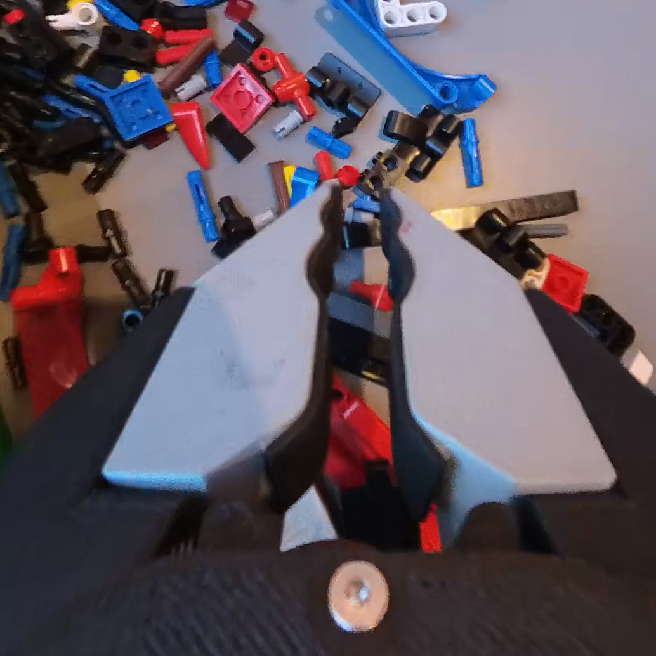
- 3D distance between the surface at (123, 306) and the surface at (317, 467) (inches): 5
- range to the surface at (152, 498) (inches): 3
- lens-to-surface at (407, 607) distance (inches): 2
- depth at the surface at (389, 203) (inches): 5
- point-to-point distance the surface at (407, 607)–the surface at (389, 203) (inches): 3
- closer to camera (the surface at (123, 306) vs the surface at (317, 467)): surface at (317, 467)
